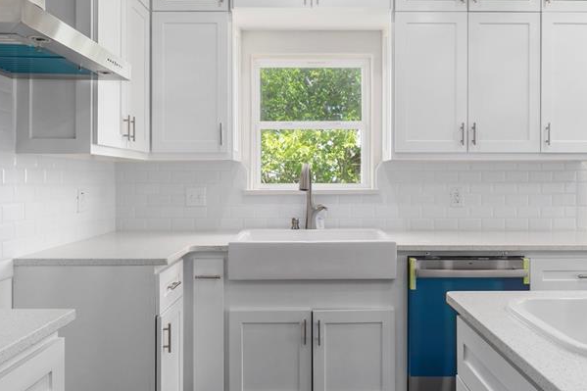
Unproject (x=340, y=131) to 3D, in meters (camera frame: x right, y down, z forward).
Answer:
(0.30, -0.40, 3.32)

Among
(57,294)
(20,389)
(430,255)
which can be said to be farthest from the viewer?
(430,255)

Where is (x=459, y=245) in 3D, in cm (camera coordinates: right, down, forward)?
(80, 24, 253)

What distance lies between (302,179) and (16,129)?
4.74 feet

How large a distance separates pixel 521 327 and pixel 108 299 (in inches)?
62.9

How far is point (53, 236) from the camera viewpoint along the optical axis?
2.43m

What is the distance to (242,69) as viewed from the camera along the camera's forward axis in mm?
3296

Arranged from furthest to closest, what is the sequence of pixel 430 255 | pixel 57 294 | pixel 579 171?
pixel 579 171, pixel 430 255, pixel 57 294

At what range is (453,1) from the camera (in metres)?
2.79

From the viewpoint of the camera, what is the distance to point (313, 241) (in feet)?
8.13

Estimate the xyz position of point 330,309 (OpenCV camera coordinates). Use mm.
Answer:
(180, 542, 2550)

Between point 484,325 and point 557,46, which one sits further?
point 557,46

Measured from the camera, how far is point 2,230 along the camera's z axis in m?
2.05

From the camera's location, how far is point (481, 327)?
1.15 m

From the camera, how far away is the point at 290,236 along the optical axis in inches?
119

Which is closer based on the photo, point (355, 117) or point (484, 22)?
point (484, 22)

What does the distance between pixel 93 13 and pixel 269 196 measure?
57.2 inches

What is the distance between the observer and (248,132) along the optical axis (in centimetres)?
331

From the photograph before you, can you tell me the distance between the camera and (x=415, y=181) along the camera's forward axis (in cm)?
316

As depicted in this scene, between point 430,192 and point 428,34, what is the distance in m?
0.92

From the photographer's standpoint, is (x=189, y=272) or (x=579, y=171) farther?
(x=579, y=171)

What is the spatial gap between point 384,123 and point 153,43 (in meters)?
1.37

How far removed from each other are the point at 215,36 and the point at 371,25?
0.95 metres
